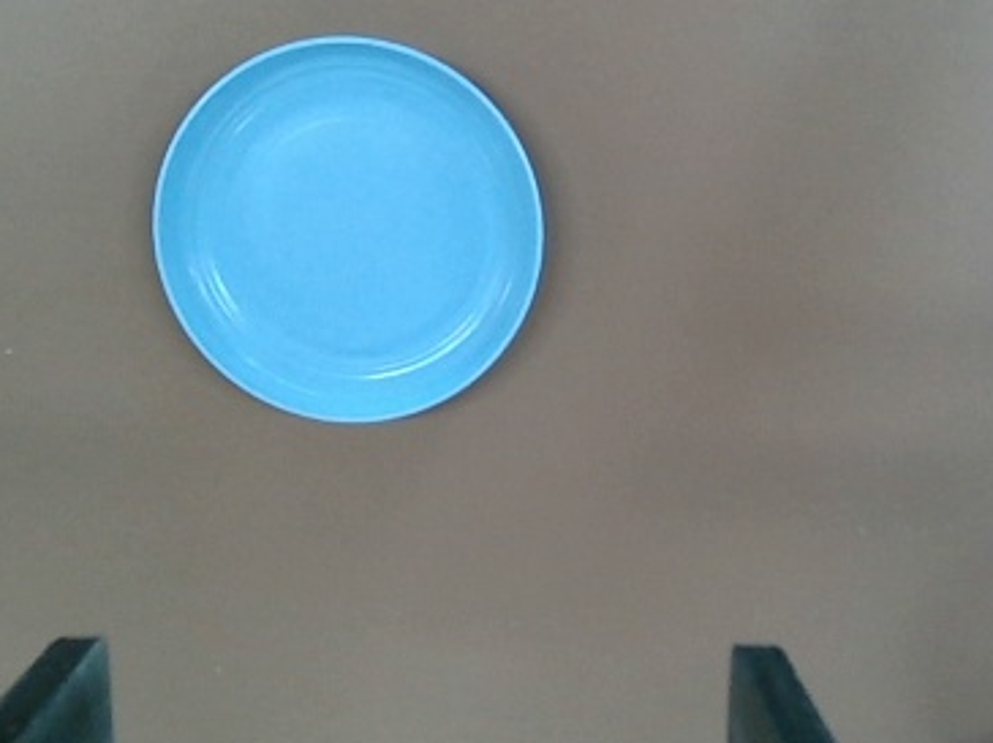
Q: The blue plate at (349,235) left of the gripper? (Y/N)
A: Y
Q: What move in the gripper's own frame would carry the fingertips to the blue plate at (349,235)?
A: left: 6.4 cm, up: 4.1 cm and forward: 40.1 cm
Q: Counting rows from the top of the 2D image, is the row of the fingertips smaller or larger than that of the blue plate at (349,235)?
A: larger
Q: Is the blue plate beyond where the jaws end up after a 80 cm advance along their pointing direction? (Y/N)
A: N
